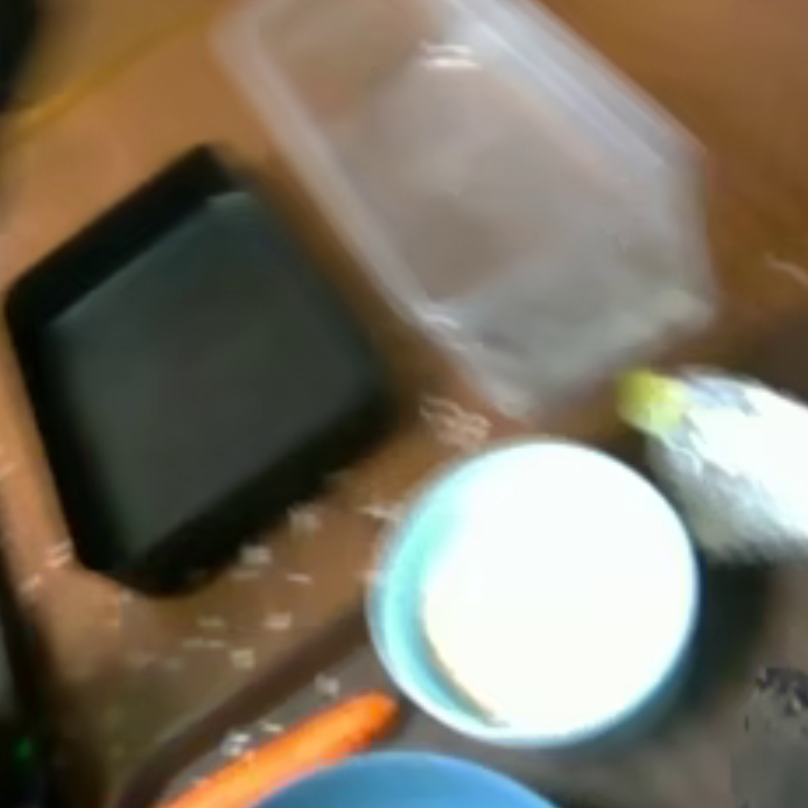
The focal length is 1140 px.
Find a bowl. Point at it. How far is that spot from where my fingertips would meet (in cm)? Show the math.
Where the fingertips would meet: pixel (245, 771), depth ≈ 9.5 cm
Bowl: pixel (533, 592), depth ≈ 46.0 cm
Forward = object depth - fingertip depth = 46.0 - 9.5 = 36.5 cm
Right of the fingertips ≈ 11.6 cm
Down from the fingertips ≈ 6.2 cm
Distance = sqrt(forward^2 + right^2 + down^2) = sqrt(36.5^2 + 11.6^2 + 6.2^2) = 38.8 cm
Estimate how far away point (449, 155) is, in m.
0.669
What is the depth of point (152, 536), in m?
0.608
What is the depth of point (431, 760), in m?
0.403
